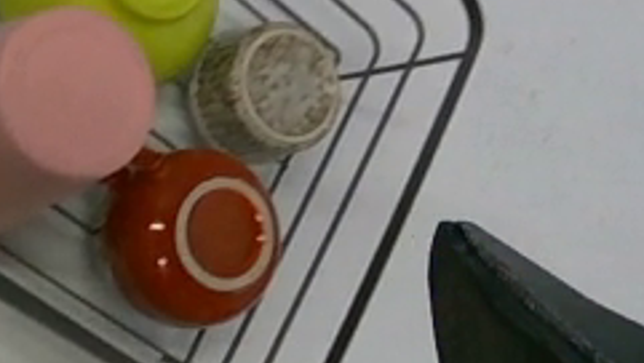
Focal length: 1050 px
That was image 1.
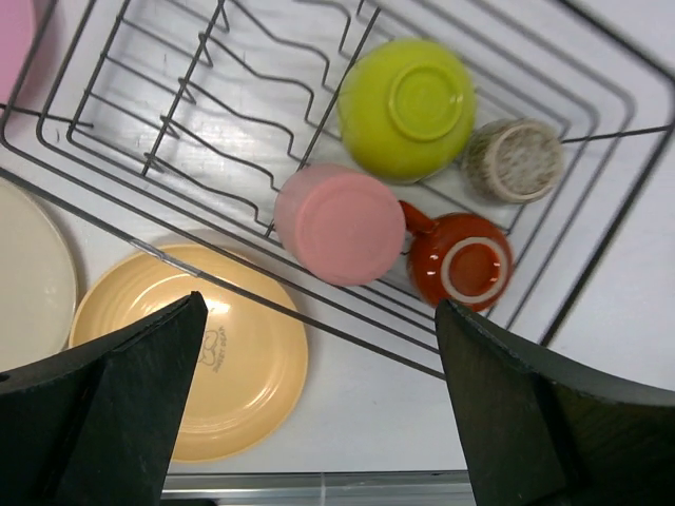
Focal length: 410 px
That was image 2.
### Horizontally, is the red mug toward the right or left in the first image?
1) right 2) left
2

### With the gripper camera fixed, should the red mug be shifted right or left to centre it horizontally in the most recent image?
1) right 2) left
2

